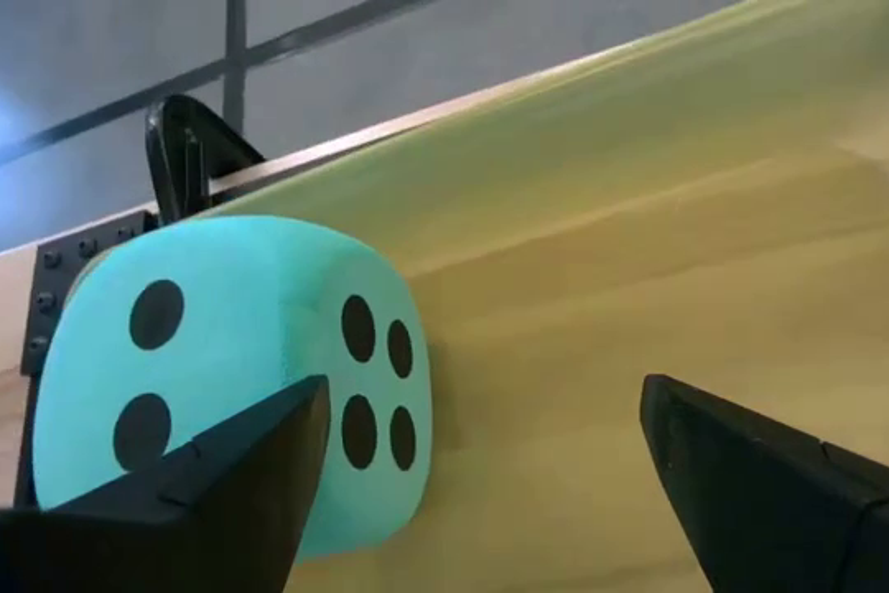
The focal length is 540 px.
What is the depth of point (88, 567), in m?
0.044
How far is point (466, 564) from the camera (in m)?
0.165
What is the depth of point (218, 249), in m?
0.119
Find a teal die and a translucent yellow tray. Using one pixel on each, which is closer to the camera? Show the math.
Teal die: pixel (234, 305), depth ~ 11.5 cm
Translucent yellow tray: pixel (677, 216), depth ~ 17.4 cm
Compare the depths: 11.5 < 17.4
Closer to the camera: teal die
